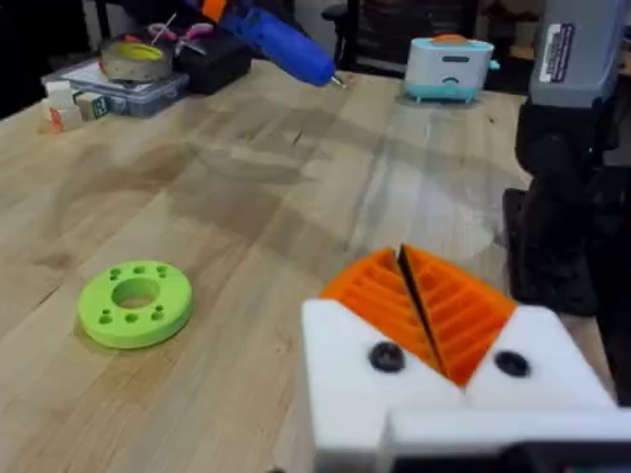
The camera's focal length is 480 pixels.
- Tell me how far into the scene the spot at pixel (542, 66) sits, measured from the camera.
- 41.3 cm
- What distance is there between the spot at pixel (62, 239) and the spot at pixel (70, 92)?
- 28.0 cm
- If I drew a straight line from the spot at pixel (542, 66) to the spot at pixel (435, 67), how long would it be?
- 41.6 cm
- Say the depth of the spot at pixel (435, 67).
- 80.6 cm
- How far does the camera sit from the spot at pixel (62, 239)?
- 45.4 cm
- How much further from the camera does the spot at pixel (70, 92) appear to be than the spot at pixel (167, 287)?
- 24.7 cm
